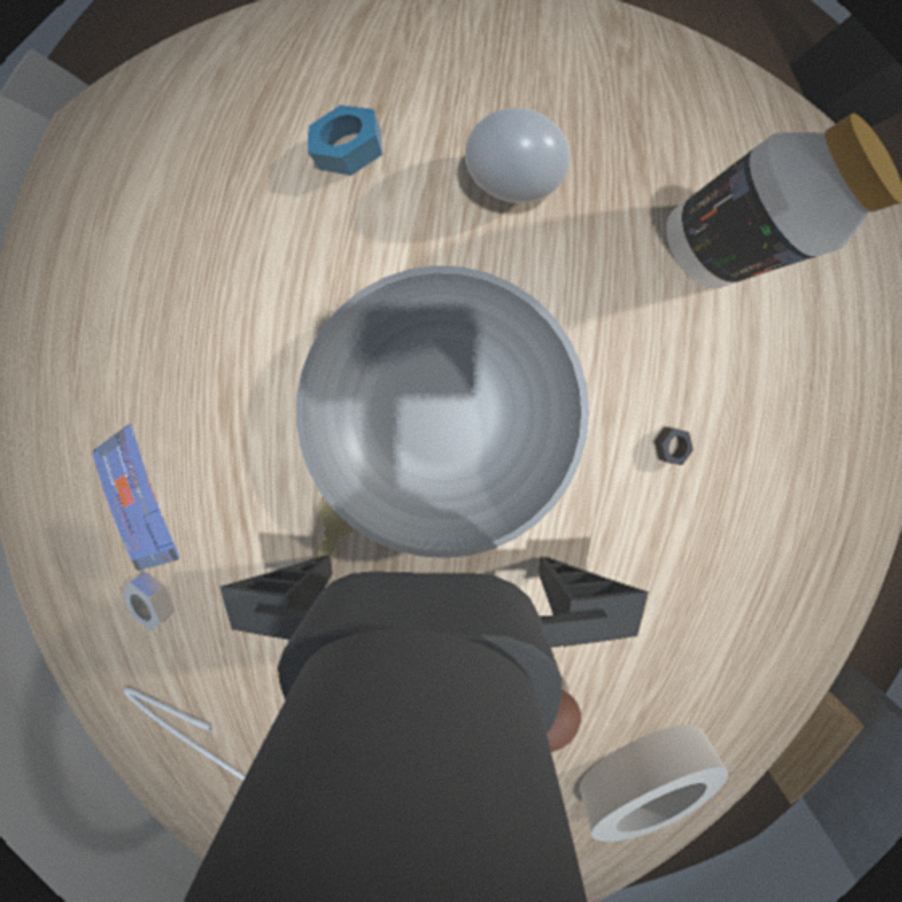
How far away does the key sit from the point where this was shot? 161 millimetres
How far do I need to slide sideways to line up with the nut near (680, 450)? right: 116 millimetres
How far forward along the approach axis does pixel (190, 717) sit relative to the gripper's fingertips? 6 millimetres
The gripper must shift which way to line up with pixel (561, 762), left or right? right
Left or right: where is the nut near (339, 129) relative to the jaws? left
